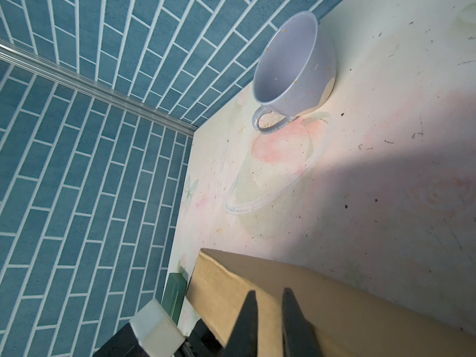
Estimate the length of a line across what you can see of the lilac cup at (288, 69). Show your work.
Real size ~ 12.1 cm
Opposite edges: (252, 89), (332, 47)
Size in pixels = sqrt((332 - 252)**2 + (89 - 47)**2) = 90 px
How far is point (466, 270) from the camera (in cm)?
15.5
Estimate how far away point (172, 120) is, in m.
0.753
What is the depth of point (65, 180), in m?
0.556
